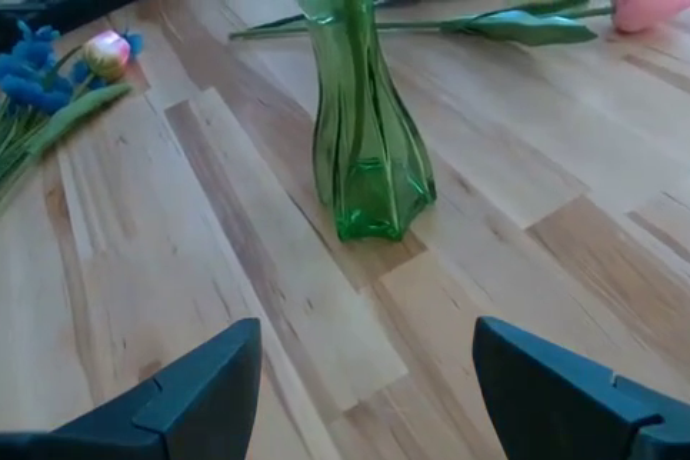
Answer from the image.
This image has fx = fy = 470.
**Where is the green vase at pixel (370, 159) vertically relative to where my hand is pointing, in the wrist camera image? (in cm)**
Up 2 cm

**Give the along-axis distance from the fingertip plane to the green vase at pixel (370, 159). (in cm)**
12 cm

